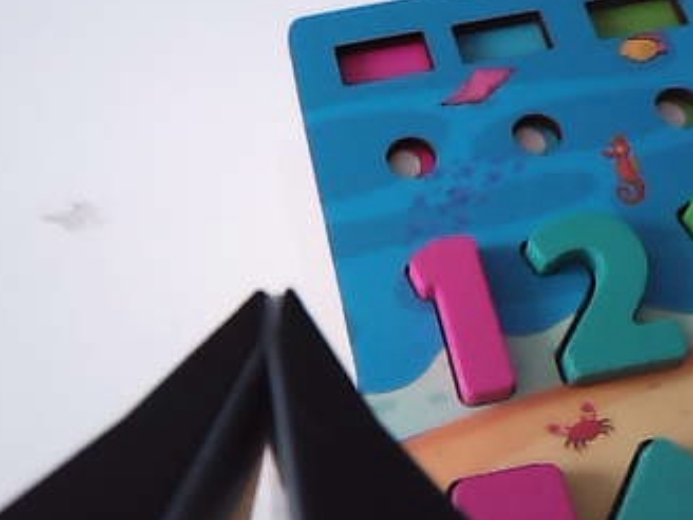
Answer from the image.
<question>I'd like the distance from the camera to pixel [516, 246].
[a] 38.9 centimeters
[b] 21.3 centimeters</question>
<answer>b</answer>
<question>Of pixel [491, 508] and pixel [668, 155], is the latter farther from the camera?
[a] No
[b] Yes</question>
<answer>b</answer>
<question>Please report the distance between the lens and pixel [639, 77].
[a] 23.3 centimeters
[b] 16.5 centimeters</question>
<answer>a</answer>
